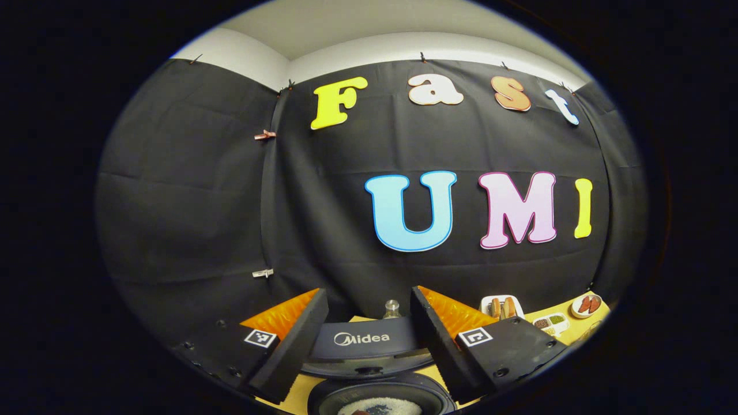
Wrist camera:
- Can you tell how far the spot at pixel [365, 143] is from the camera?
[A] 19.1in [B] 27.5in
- [B]
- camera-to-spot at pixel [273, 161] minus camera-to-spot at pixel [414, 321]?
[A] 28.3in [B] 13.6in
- [A]
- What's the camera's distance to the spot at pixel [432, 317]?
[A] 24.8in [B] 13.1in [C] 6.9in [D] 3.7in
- [D]
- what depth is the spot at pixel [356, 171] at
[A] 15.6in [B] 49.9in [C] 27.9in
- [C]
